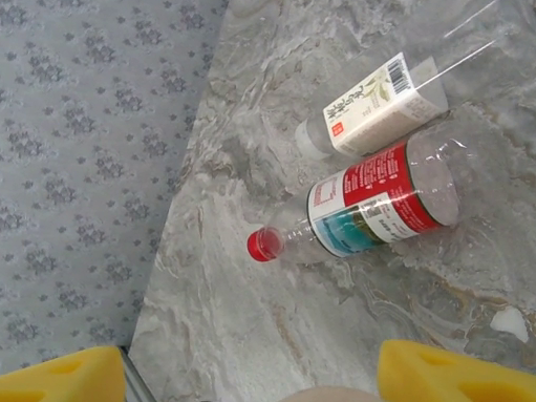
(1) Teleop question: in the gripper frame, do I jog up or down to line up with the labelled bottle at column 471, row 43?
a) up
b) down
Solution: a)
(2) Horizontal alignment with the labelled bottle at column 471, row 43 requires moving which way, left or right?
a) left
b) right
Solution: b)
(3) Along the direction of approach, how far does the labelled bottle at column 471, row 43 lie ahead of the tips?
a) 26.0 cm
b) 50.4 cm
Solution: a)
